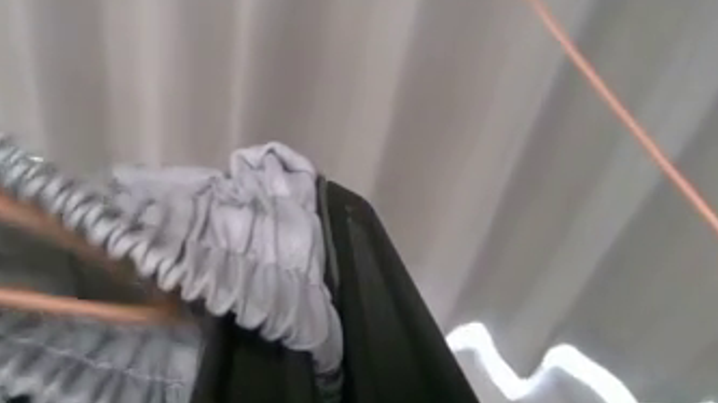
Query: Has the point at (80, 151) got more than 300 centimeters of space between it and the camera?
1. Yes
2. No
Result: 2. No
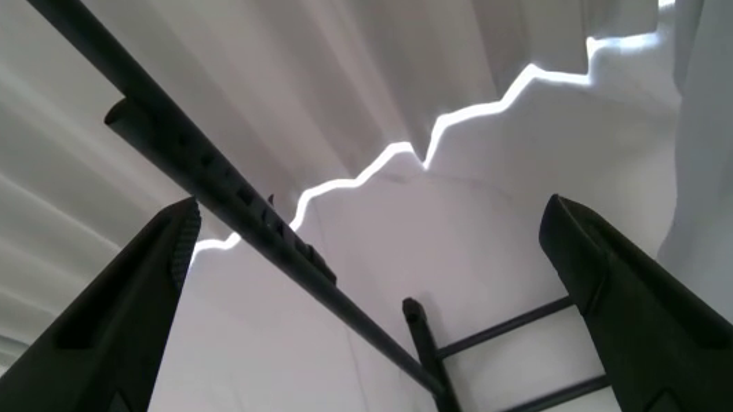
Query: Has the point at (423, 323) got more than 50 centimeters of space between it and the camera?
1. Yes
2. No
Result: 1. Yes
